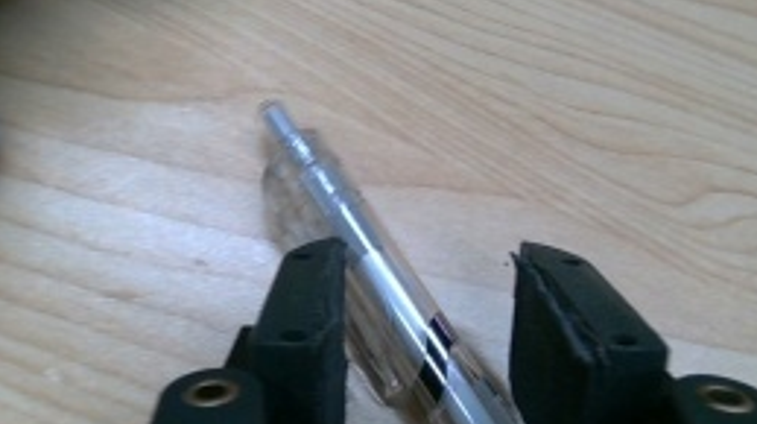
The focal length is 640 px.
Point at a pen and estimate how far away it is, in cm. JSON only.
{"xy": [413, 355], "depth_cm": 9.1}
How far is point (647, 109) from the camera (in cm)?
14.8
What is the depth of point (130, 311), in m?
0.108
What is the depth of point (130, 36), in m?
0.134
